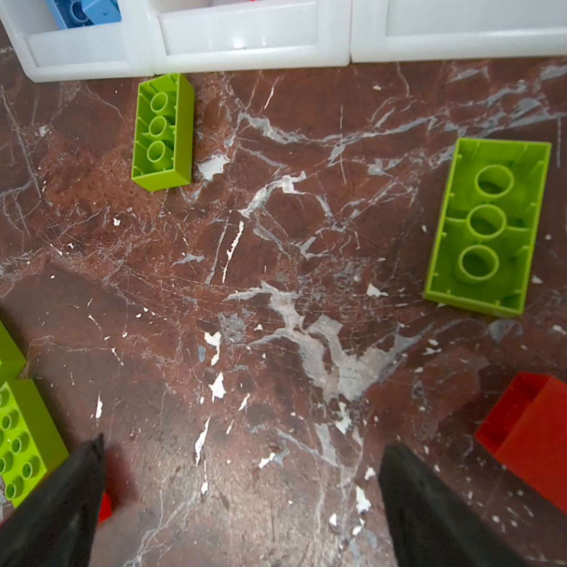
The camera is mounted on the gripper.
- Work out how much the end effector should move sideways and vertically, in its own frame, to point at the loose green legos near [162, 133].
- 4.3cm left; 5.5cm up.
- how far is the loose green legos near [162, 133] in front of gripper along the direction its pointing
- 16.3cm.
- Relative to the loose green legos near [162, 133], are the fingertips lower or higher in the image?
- Lower.
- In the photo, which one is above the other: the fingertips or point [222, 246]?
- Point [222, 246].
